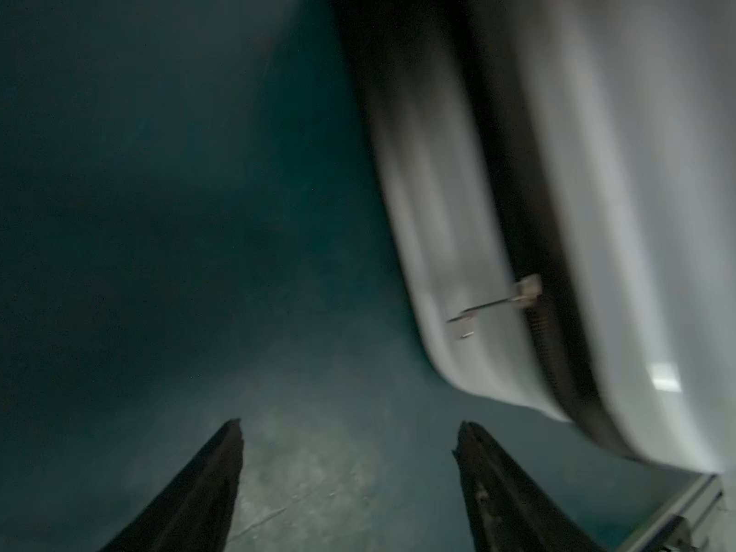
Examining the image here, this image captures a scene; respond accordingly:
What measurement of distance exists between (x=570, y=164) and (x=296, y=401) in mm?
168

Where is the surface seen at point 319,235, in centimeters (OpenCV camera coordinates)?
(-3.3, -2.5, 20.1)

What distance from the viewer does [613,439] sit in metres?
0.136

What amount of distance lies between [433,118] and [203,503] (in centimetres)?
17.5

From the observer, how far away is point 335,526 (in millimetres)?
181

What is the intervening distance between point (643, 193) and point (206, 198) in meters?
0.188

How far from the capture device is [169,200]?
156 mm

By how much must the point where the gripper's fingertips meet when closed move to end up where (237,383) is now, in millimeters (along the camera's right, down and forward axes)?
(-65, 5, 66)

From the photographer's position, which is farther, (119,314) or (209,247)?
(209,247)

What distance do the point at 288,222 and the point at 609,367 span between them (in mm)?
170

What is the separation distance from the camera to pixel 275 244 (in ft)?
0.605

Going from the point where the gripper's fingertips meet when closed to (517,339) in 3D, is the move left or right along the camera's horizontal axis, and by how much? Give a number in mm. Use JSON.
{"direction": "right", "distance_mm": 76}

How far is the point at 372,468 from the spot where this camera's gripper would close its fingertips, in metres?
0.123

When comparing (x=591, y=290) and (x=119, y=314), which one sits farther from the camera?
(x=119, y=314)

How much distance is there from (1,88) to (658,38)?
0.246 meters

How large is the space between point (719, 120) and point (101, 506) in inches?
9.87

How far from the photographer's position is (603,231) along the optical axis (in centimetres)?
11.0

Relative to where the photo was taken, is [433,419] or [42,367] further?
[433,419]

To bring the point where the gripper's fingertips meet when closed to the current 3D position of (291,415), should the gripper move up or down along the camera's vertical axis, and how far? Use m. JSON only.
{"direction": "down", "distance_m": 0.025}

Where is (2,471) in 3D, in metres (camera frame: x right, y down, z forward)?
(-0.140, 0.070, 0.113)

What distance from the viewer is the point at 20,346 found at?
0.119 meters

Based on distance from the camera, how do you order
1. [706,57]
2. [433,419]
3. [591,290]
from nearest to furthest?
[706,57], [591,290], [433,419]

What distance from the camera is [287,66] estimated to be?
205 millimetres

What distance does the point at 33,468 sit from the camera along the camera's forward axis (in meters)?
0.117

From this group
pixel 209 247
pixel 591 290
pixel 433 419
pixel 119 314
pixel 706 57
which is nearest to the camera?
pixel 706 57

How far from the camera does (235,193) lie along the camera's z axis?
0.573 ft

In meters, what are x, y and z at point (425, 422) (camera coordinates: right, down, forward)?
(0.041, 0.099, 0.228)
